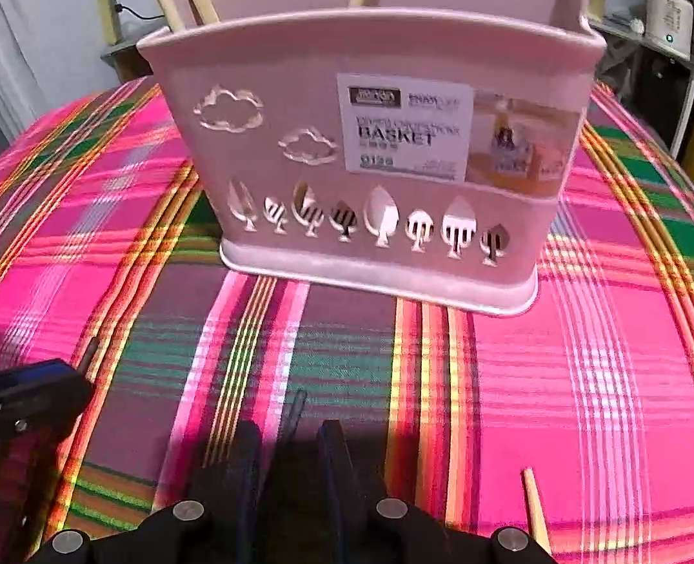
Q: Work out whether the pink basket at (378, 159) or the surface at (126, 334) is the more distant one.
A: The surface at (126, 334).
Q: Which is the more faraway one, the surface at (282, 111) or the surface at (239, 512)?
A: The surface at (282, 111).
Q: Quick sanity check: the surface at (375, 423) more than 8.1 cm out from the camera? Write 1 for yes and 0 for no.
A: 1
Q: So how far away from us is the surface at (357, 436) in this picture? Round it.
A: About 12 cm.
